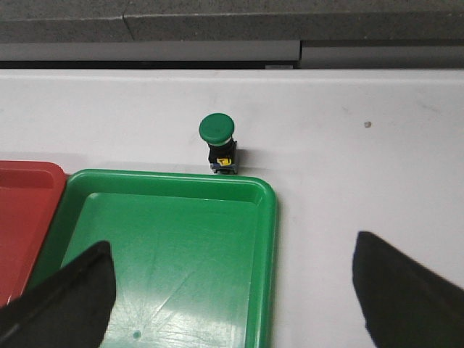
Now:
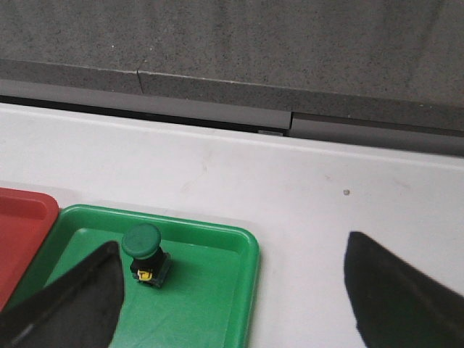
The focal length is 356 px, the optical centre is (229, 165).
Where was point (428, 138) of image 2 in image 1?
[459, 51]
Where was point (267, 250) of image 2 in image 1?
[285, 197]
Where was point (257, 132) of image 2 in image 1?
[265, 68]
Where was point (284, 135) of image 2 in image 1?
[294, 67]
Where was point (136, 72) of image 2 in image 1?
[122, 17]
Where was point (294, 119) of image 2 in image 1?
[304, 48]
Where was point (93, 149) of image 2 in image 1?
[92, 109]
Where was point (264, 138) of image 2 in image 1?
[273, 74]
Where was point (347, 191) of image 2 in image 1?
[368, 123]
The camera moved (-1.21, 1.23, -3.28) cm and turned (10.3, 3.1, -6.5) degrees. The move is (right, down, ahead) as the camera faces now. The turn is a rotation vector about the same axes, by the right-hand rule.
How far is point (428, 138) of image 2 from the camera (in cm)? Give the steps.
Match in image 1: (459, 51)
Lens distortion: small
Corrected for the turn = (459, 51) rotated by (-10.3, -3.1, 6.5) degrees = (433, 144)
Shift in y = 144 - 138 = 6 px, too small to triangulate
Depth ~ 51.6 cm
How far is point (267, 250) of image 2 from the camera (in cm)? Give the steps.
Match in image 1: (285, 197)
Lens distortion: small
Corrected for the turn = (285, 197) rotated by (-10.3, -3.1, 6.5) degrees = (259, 268)
Shift in y = 268 - 250 = 18 px
Pixels from centre = 268 - 165 = 103 px
Depth = (focal length * move down - pixels from centre * move ahead) / shift = (356 * 1.23 - 103 * (-3.28)) / 18 = (437.88 - (-337.84)) / 18 = 775.72 / 18 = 43.1 cm
